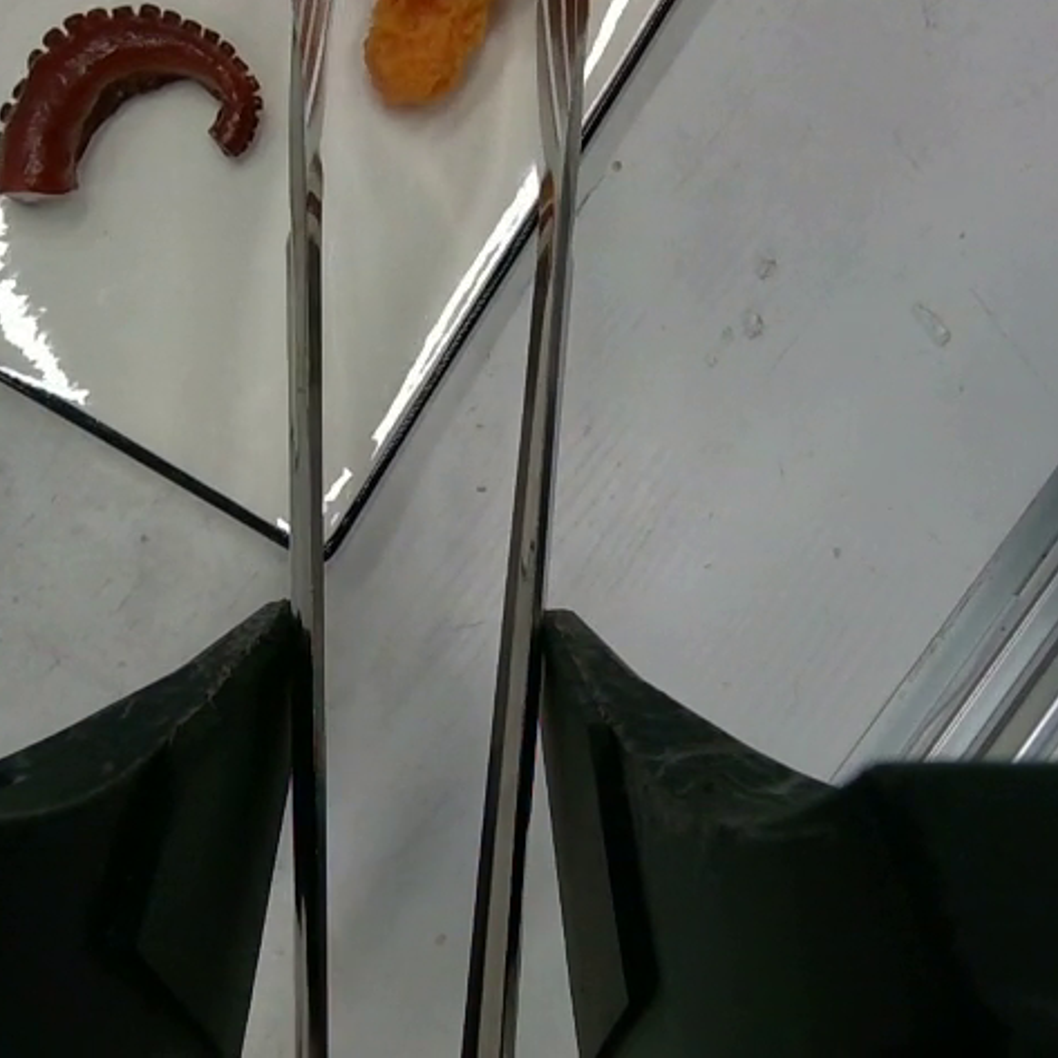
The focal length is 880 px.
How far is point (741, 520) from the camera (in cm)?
24.2
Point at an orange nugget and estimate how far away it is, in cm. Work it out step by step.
Location: (430, 27)
Edge pixels: (365, 44), (482, 44)
Size in pixels = 482 - 365 = 117 px
True size ≈ 2.7 cm
Distance = focal length · true size / size in pixels = 880 · 2.7 / 117 = 20.3 cm
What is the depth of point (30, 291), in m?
0.200
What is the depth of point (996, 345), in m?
0.246
